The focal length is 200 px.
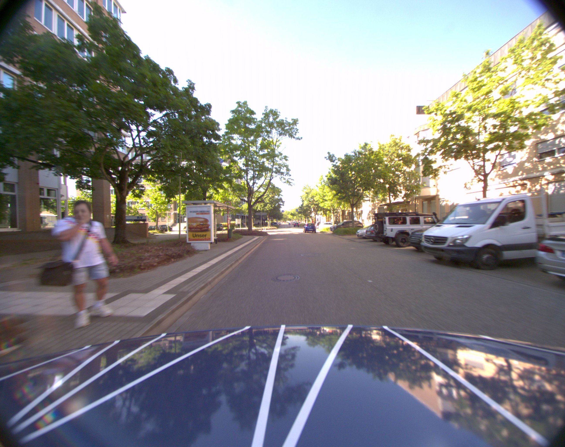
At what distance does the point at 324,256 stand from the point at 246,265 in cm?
377

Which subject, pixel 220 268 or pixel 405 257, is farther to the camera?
pixel 405 257

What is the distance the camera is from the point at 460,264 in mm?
6139

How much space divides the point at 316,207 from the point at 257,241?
4219 cm

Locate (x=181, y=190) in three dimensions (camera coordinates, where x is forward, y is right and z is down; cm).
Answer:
(1834, -947, -324)

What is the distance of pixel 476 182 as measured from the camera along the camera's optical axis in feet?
50.6

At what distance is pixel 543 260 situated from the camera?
452 cm

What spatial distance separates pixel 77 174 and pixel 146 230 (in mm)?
11271

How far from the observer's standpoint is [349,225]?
26.4 meters

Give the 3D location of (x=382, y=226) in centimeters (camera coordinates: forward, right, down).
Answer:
(1186, 593, 4)

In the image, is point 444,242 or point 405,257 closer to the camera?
point 444,242

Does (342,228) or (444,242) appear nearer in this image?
(444,242)

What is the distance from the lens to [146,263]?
6243 mm

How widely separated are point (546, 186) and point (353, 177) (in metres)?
13.2

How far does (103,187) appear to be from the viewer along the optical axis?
1834 centimetres

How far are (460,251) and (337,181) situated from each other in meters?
15.3

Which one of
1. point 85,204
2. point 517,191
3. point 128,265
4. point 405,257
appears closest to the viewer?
point 128,265

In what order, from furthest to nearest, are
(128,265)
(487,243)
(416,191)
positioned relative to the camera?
(416,191), (487,243), (128,265)

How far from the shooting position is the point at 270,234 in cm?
2798

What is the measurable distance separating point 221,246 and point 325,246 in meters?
6.82

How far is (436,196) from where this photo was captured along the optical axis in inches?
933

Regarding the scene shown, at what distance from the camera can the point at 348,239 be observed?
1822cm

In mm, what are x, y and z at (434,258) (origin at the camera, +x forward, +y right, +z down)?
(6872, 5239, 1134)
